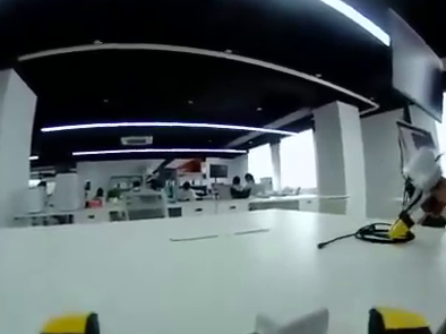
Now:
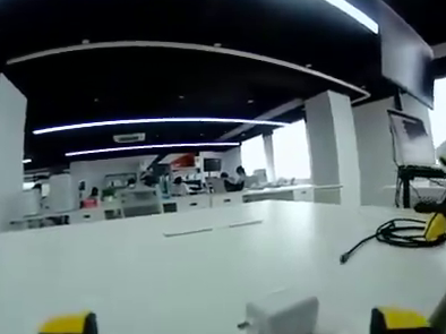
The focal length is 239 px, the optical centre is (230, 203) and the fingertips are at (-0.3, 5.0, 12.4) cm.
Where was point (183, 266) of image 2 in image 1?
[189, 272]
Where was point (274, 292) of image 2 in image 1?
[285, 303]
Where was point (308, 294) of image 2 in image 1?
[318, 305]
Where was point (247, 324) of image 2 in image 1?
out of view
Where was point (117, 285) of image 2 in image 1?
[120, 288]
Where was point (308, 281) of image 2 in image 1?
[315, 290]
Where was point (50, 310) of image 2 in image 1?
[52, 309]
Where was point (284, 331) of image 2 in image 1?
out of view
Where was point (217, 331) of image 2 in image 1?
out of view
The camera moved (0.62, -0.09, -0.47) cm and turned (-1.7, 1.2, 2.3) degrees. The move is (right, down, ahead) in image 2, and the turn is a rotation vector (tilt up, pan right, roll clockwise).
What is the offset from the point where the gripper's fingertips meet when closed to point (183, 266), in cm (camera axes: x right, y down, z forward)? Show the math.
Same point in image 1: (189, 272)
Lens distortion: small
With the camera's turn undone = (189, 272) rotated by (1.7, -1.2, -2.3) degrees = (187, 266)
Disparity in x = 187 - 183 = 4 px, too small to triangulate
Depth by eye: about 37.0 cm
Right of the camera: about -7.5 cm
Down from the camera: about 10.2 cm
From the fingertips = (right, down, depth) - fingertips = (-7.5, 10.2, 37.0) - (-0.3, 5.0, 12.4) = (-7.2, 5.2, 24.6) cm
Between the fingers? no
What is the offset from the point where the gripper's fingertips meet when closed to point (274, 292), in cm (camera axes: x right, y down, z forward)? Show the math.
Same point in image 1: (285, 303)
Lens distortion: too large to triangulate
Depth by eye: about 17.7 cm
Right of the camera: about 3.5 cm
Down from the camera: about 7.0 cm
From the fingertips = (right, down, depth) - fingertips = (3.5, 7.0, 17.7) - (-0.3, 5.0, 12.4) = (3.8, 2.0, 5.3) cm
Between the fingers? no
